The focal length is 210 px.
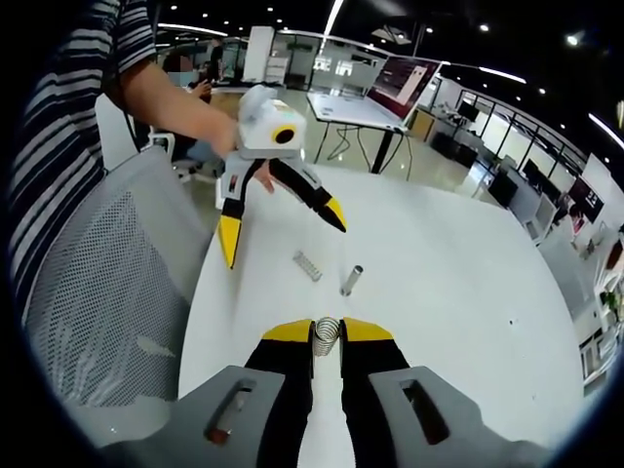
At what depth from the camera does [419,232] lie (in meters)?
0.418

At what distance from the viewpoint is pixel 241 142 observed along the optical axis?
0.207 meters

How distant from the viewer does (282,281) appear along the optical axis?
275 millimetres

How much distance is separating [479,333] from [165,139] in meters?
1.662

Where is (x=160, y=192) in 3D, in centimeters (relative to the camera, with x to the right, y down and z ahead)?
(-20.4, -4.7, 20.1)

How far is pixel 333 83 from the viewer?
13.670ft

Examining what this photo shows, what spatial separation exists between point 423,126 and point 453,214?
466.8 cm

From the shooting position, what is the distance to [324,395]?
17.3 centimetres

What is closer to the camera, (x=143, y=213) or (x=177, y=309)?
(x=143, y=213)

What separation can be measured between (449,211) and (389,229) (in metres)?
0.281

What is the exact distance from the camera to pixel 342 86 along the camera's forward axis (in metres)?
4.215

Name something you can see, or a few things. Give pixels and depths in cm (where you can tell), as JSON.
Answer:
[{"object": "spring", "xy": [328, 334], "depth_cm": 11.3}, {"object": "mesh chair", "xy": [97, 312]}]

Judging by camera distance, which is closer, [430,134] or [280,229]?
[280,229]

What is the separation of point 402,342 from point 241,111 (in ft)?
1.142

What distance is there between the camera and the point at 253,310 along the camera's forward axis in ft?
0.769

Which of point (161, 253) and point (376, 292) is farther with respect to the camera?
point (376, 292)

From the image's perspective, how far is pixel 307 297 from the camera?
264 millimetres

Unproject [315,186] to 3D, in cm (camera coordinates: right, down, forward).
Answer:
(-0.7, -5.7, 26.7)
